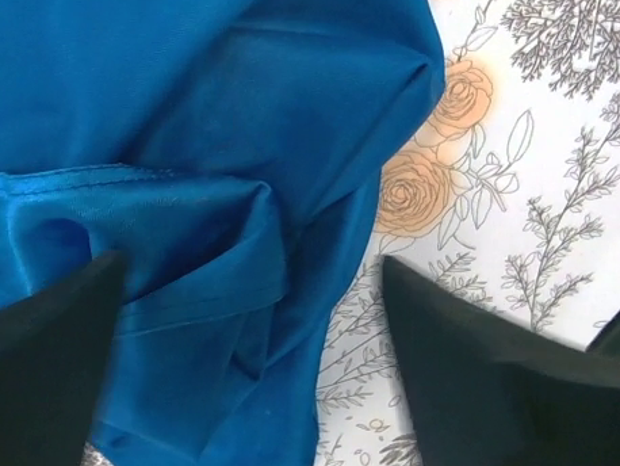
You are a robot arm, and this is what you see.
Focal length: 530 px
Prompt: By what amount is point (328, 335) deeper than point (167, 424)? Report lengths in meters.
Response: With point (167, 424) set to zero depth, point (328, 335) sits at 0.063 m.

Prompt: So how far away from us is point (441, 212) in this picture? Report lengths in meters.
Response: The depth of point (441, 212) is 0.222 m.

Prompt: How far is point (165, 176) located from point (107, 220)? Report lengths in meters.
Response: distance from point (165, 176) to point (107, 220) is roughly 0.024 m

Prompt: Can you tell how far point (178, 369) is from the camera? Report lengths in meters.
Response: Relative to the camera, point (178, 369) sits at a depth of 0.175 m.

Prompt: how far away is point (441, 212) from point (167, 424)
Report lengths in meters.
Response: The direct distance between point (167, 424) and point (441, 212) works out to 0.133 m.

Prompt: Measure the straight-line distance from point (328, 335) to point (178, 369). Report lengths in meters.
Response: The estimated distance from point (178, 369) to point (328, 335) is 0.087 m.

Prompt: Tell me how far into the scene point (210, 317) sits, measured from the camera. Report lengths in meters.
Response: From the viewpoint of this photo, point (210, 317) is 0.164 m away.

